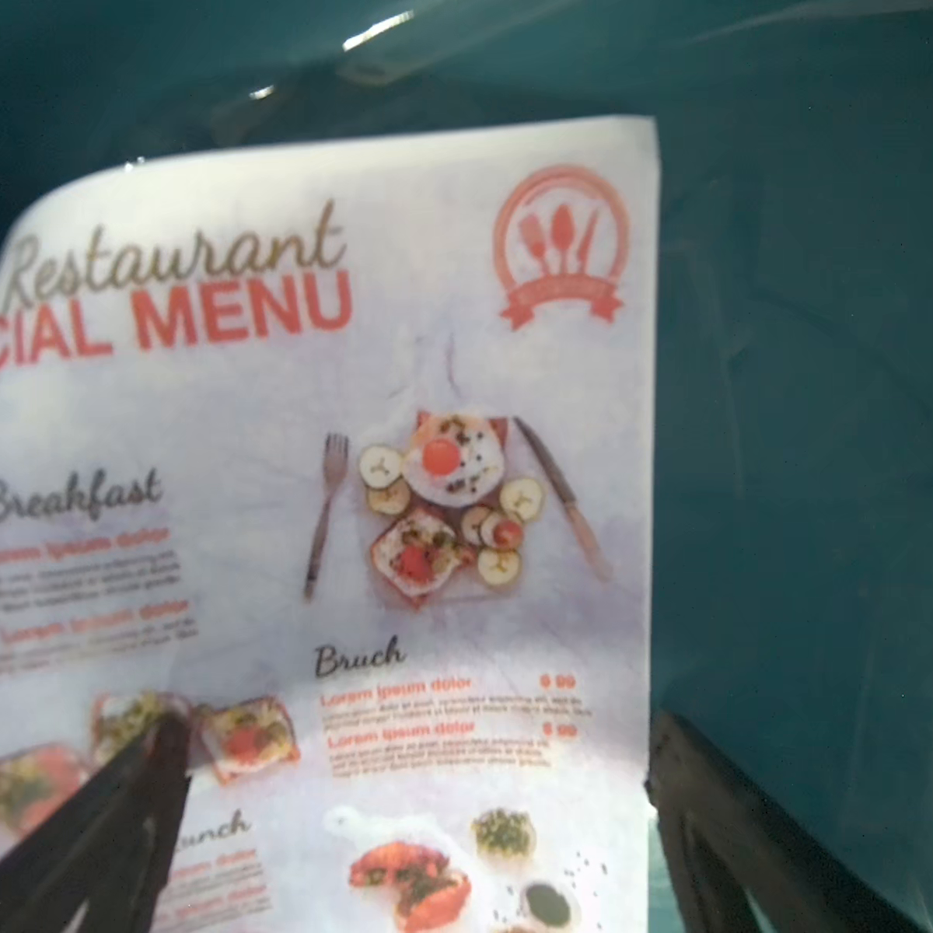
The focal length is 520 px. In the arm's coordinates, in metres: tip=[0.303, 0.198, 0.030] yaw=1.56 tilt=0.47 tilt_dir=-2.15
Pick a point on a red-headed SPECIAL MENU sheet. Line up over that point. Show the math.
Red-headed SPECIAL MENU sheet: at (277, 497)
Going straight down, the gripper lands at: (423, 740)
Gap right in the picture ≈ -0.023 m
Gap up in the picture ≈ 0.044 m
Picture right, in the arm's axes = (cos(yaw), sin(yaw)) = (cos(1.56), sin(1.56)) = (0.011, 1.000)
Picture up, in the arm's axes = (-sin(yaw), cos(yaw)) = (-1.000, 0.011)
Move = gap right · picture right + gap up · picture up = -0.023 · (0.011, 1.000) + 0.044 · (-1.000, 0.011) = (-0.044, -0.023) m
New position = tip + move = (0.303, 0.198) + (-0.044, -0.023) = (0.259, 0.175) m
Distance to move = √((-0.044)² + (-0.023)²) = 0.050 m
Lined up already (within 0.02 m)? 0.050 ≥ 0.02, so no
